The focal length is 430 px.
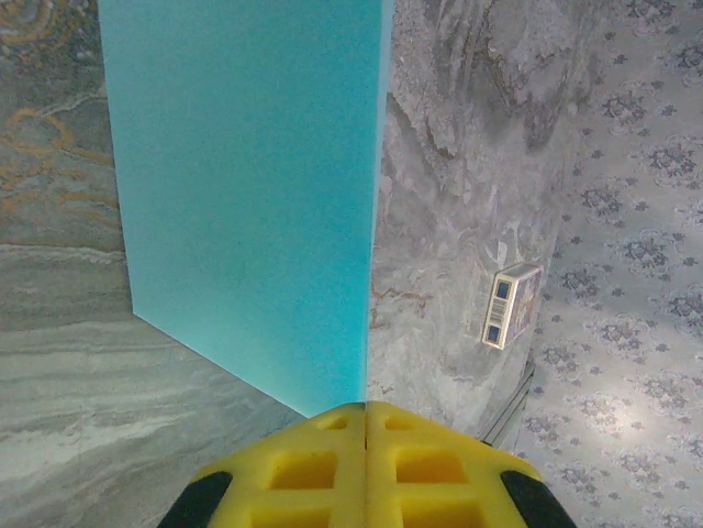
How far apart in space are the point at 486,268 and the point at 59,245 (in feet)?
0.919

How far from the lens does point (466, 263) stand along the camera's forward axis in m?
0.278

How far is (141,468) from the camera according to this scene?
0.111m

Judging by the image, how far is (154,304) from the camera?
0.097 meters

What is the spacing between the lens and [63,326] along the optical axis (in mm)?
87

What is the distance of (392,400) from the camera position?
235mm

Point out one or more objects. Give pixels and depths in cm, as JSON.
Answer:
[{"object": "sheet", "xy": [242, 187], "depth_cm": 7.9}, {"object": "marble table", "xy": [66, 375], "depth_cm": 9.0}, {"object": "small card box", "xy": [513, 306], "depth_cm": 33.8}]

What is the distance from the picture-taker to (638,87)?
51.7 centimetres

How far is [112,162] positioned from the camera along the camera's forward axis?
0.087m

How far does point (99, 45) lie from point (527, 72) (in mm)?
277

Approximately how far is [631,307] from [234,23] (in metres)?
0.626

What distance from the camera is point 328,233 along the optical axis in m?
0.076

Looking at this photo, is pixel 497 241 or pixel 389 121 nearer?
pixel 389 121

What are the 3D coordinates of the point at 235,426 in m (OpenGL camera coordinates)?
(-0.039, -0.051, -0.137)

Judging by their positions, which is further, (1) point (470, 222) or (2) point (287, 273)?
(1) point (470, 222)

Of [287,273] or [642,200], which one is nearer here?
[287,273]

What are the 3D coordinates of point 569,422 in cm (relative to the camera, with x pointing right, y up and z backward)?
(31.0, -23.1, -62.4)

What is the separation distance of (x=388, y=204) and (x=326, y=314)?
0.105 metres
